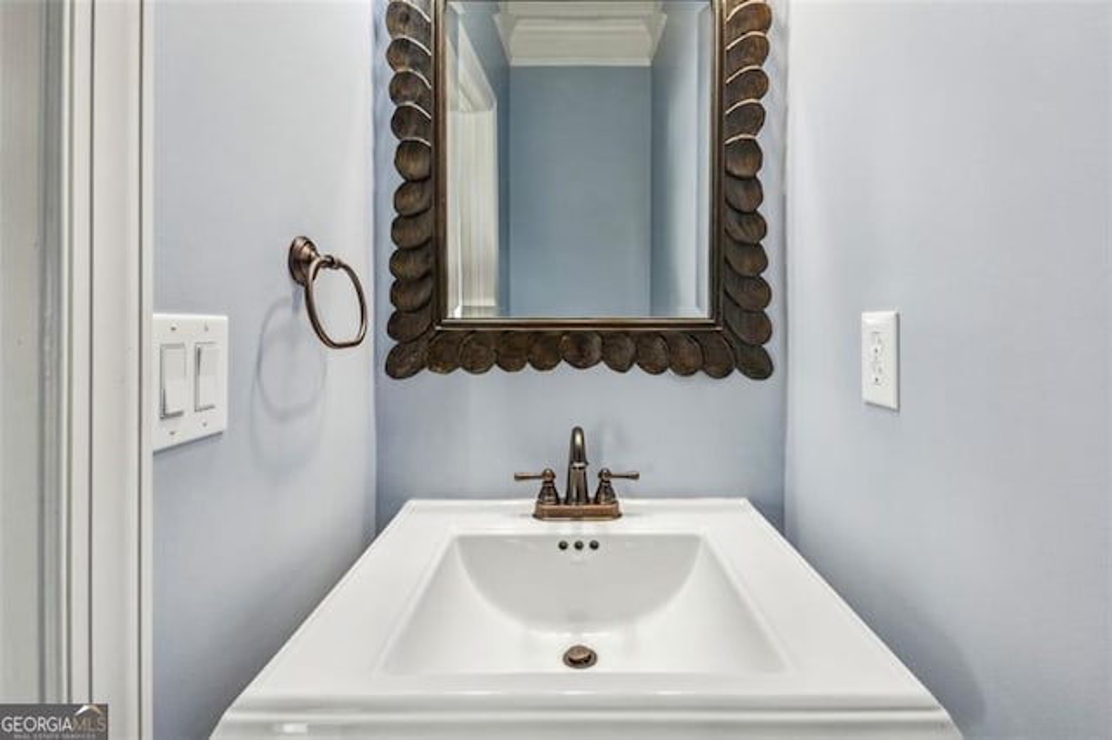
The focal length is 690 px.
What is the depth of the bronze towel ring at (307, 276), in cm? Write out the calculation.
Edges: (303, 235), (349, 348)
True size ≈ 15.0 cm
Size in pixels = √((349 − 303)² + (348 − 235)²) = 122 px
Distance = focal length × true size ÷ size in pixels = 690 × 15.0 ÷ 122 = 84.8 cm
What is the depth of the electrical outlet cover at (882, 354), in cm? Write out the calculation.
Edges: (880, 310), (879, 407)
True size ≈ 11.5 cm
Size in pixels = √((880 − 879)² + (407 − 310)²) = 97 px
Distance = focal length × true size ÷ size in pixels = 690 × 11.5 ÷ 97 = 81.8 cm
